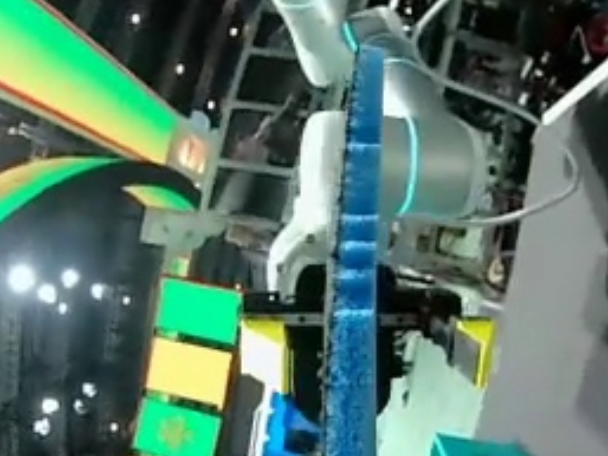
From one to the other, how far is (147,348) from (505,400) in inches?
272.85

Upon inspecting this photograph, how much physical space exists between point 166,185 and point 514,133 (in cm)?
541.6

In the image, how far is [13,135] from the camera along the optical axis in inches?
198.58

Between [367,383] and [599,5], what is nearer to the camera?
[367,383]

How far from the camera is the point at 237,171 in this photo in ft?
8.099

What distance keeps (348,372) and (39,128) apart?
626.0 cm

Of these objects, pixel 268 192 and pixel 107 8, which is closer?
pixel 268 192

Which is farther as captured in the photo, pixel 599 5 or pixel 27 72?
pixel 27 72

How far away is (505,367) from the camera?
849mm

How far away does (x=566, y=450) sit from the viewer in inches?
20.23

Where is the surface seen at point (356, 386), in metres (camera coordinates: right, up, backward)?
(0.007, -0.022, -0.069)

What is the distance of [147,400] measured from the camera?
21.888 feet

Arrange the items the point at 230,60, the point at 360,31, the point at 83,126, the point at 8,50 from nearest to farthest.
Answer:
the point at 360,31
the point at 8,50
the point at 83,126
the point at 230,60

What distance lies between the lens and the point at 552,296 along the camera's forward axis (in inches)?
27.81

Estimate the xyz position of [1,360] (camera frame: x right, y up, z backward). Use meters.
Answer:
(-3.451, -1.246, -4.746)

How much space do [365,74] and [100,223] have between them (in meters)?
6.694

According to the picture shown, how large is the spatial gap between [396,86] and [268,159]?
2.018m

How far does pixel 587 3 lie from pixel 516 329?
100.64 inches

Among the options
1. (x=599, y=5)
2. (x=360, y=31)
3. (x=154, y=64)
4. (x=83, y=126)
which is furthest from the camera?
(x=154, y=64)

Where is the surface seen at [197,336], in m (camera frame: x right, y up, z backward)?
(-1.531, -1.482, -6.892)

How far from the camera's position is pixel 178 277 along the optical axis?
7.037 m

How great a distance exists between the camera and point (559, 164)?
0.810m

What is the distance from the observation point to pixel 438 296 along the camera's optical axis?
28.9 centimetres
